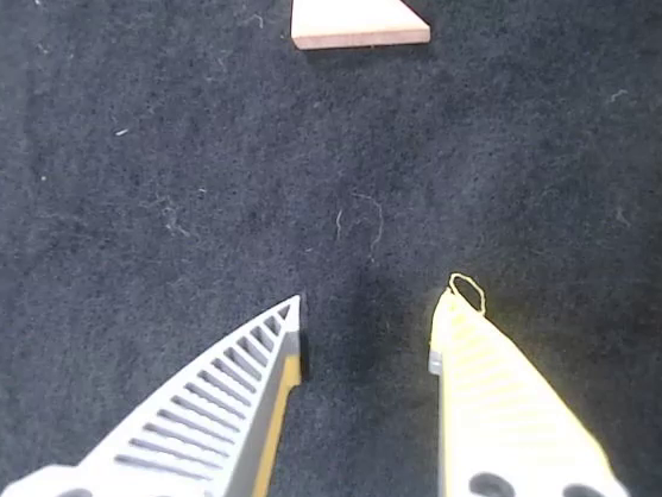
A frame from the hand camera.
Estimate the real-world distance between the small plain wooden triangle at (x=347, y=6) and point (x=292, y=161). about 0.044 m
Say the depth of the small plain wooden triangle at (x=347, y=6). about 0.143 m
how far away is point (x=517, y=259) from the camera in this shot about 0.134 m
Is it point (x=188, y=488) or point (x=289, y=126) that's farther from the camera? point (x=289, y=126)
